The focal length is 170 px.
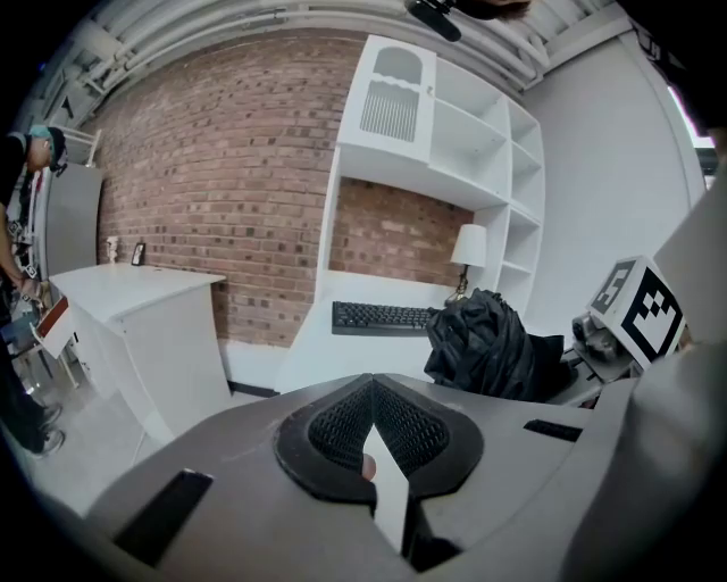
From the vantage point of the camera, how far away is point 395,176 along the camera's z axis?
61.0 centimetres

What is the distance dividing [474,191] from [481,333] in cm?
68.6

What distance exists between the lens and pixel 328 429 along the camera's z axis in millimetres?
65

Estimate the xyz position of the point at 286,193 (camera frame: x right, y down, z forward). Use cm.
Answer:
(-38.5, -45.0, 69.9)

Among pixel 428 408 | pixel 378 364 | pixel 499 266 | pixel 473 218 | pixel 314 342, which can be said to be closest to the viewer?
pixel 428 408

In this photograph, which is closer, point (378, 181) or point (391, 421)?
point (391, 421)

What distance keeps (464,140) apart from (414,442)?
1048mm

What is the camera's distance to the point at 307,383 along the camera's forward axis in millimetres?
206

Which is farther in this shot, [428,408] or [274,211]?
[274,211]

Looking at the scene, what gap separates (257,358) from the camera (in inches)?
33.25

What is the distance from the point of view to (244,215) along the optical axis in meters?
0.687

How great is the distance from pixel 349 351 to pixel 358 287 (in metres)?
0.492

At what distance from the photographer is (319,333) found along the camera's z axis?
344 millimetres

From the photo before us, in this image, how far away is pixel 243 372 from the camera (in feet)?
2.795

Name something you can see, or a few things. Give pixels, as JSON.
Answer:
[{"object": "umbrella", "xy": [489, 342]}]

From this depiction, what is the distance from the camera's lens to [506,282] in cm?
82.0

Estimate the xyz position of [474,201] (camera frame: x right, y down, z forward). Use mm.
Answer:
(475, -400, 659)

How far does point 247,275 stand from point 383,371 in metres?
0.831
